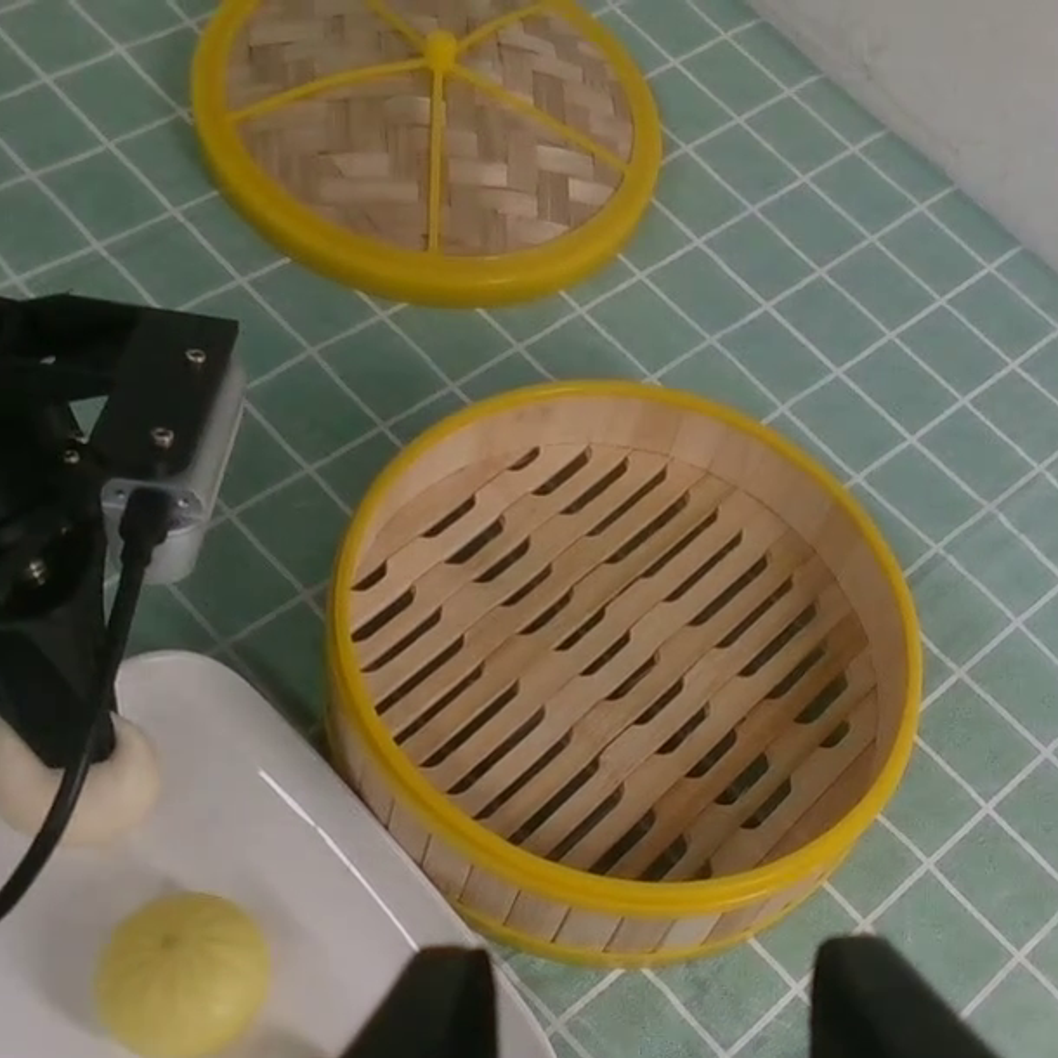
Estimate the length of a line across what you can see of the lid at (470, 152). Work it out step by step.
Actual span ≈ 21.7 cm
Endpoints: (207, 152), (659, 152)
Span in the image = 659 − 207 = 452 px
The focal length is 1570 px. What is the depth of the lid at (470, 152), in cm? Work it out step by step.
Distance from the camera = focal length × actual span ÷ span in the image = 1570 × 21.7 ÷ 452 = 75.4 cm
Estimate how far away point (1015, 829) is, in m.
0.638
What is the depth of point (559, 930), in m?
0.550
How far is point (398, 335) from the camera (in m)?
0.708
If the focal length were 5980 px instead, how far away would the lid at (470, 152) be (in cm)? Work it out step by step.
Distance from the camera = focal length × actual span ÷ span in the image = 5980 × 21.7 ÷ 452 = 287.1 cm
